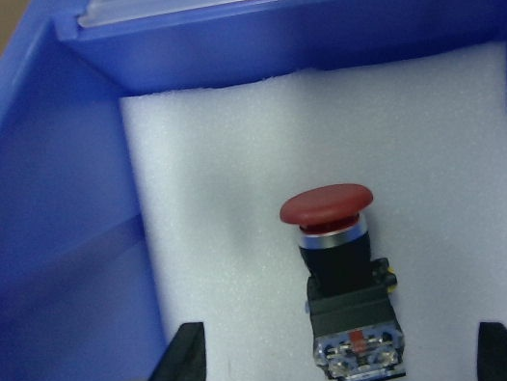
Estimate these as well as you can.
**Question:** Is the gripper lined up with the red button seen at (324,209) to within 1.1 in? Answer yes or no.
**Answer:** no

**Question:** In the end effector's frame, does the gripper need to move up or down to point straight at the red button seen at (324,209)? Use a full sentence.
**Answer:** For pointing at the red button seen at (324,209), the required vertical shift in the gripper frame is up.

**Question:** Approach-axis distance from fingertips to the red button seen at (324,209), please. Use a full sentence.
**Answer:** Along the gripper's pointing direction, the red button seen at (324,209) lies ahead of the fingertips by 1.2 cm.

